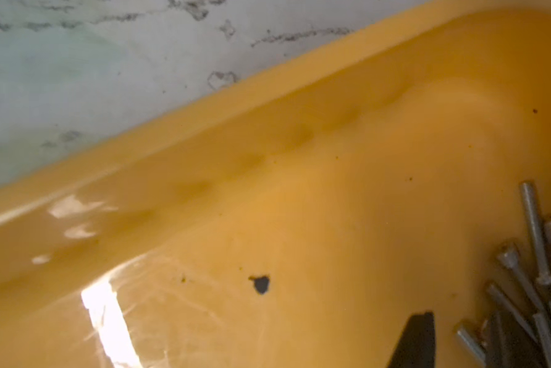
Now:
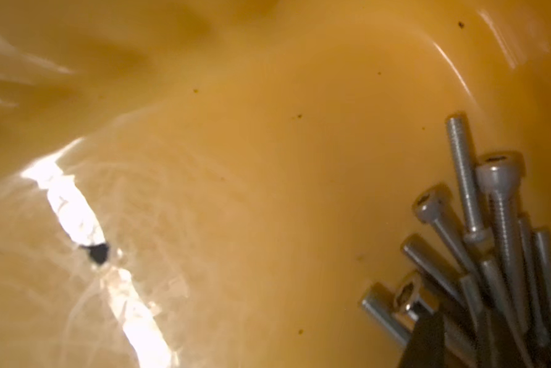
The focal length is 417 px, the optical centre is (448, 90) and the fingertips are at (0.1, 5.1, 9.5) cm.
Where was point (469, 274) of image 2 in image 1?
[539, 312]
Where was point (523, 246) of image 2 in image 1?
out of view
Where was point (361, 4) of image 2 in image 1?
[458, 94]
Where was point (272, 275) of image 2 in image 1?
[384, 309]
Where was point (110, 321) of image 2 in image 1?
[266, 340]
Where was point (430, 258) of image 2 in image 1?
[509, 298]
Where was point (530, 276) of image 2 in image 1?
out of view
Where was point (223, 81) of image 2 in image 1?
[357, 152]
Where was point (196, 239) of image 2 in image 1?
[331, 276]
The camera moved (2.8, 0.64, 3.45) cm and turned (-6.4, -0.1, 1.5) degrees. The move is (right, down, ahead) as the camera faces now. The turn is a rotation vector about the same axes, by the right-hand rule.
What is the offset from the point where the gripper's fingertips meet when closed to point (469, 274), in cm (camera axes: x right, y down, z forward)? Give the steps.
Same point in image 1: (539, 312)
Lens distortion: small
Without the rotation = (539, 312) rotated by (6.4, 0.1, -1.5) degrees = (540, 253)
Parallax in x = 540 - 469 = 71 px
Pixels from centre = 540 - 448 = 92 px
Depth = (focal length * move right - pixels from centre * move ahead) / parallax = (417 * 2.8 - 92 * 3.45) / 71 = (1167.6 - 317.4) / 71 = 850.2 / 71 = 12.0 cm
Right of the camera ~ 0.6 cm
Down from the camera ~ 4.9 cm
From the fingertips = (right, down, depth) - fingertips = (0.6, 4.9, 12.0) - (0.1, 5.1, 9.5) = (0.5, -0.2, 2.5) cm
Would the fingertips close on that exact spot? no
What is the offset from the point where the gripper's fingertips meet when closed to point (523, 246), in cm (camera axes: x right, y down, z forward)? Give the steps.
Same point in image 1: out of view, so can't triangulate
Estimated depth ~ 12.3 cm
Right of the camera ~ 2.2 cm
Down from the camera ~ 4.3 cm
From the fingertips = (right, down, depth) - fingertips = (2.2, 4.3, 12.3) - (0.1, 5.1, 9.5) = (2.1, -0.8, 2.8) cm
Would the fingertips close on that exact spot? no
